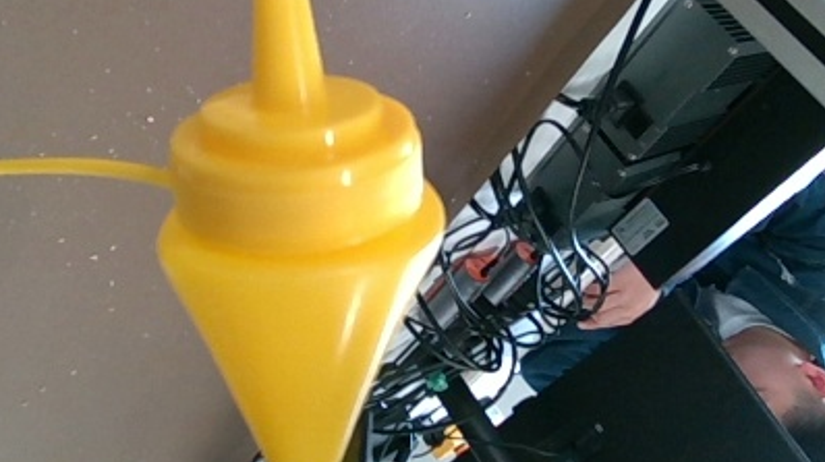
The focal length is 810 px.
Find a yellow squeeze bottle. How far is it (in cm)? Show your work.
Location: (301, 233)
Opposite edges: (160, 240), (400, 313)
Size in pixels = sqrt((400 - 160)**2 + (313 - 240)**2) = 251 px
Actual size ~ 4.0 cm
Distance from the camera = focal length * actual size / size in pixels = 810 * 4.0 / 251 = 12.9 cm
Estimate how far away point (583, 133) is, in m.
0.620
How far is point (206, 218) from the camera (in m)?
0.123
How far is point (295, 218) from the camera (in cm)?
12.2
